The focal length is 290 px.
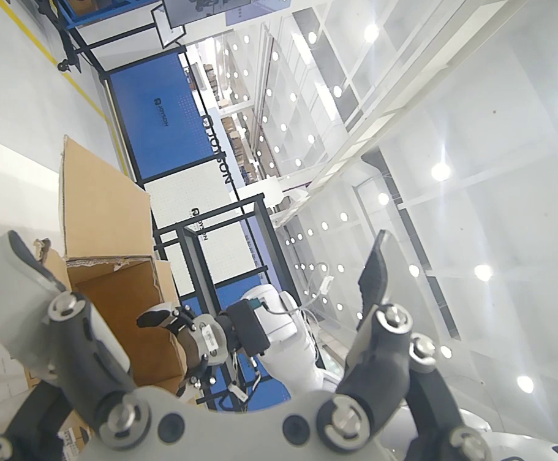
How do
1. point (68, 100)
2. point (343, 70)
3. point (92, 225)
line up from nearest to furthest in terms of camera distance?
point (92, 225), point (68, 100), point (343, 70)

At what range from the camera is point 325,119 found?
213.24 inches

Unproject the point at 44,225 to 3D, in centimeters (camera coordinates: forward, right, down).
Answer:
(46.5, -41.8, -0.8)

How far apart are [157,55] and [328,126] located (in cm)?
317.1

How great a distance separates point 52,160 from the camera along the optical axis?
1703 millimetres

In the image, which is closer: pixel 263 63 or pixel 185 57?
pixel 185 57

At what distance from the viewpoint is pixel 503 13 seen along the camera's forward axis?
4124mm

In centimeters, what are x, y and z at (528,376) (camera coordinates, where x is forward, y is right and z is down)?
(447.9, 356.4, 207.5)

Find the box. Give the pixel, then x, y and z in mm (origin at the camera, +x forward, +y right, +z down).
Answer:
(105,211), at (329, -209, -22)

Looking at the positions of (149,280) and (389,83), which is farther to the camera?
(389,83)

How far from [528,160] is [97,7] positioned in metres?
5.477

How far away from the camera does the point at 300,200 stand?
6.145 meters

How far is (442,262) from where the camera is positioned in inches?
201.48

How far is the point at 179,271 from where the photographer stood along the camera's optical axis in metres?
3.146

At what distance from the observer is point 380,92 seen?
471.6 centimetres

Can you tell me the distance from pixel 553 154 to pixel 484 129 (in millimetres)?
866

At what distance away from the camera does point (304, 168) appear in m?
5.885

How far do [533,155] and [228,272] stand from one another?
4.230 meters
